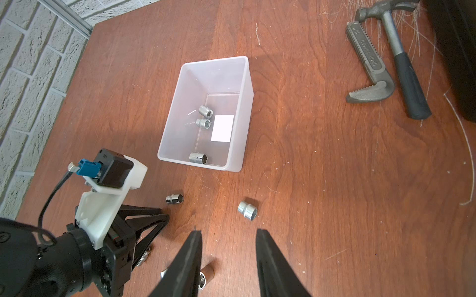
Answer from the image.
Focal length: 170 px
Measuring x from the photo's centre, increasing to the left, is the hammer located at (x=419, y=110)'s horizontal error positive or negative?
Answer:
negative
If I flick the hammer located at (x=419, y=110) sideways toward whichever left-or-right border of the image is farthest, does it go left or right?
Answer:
left
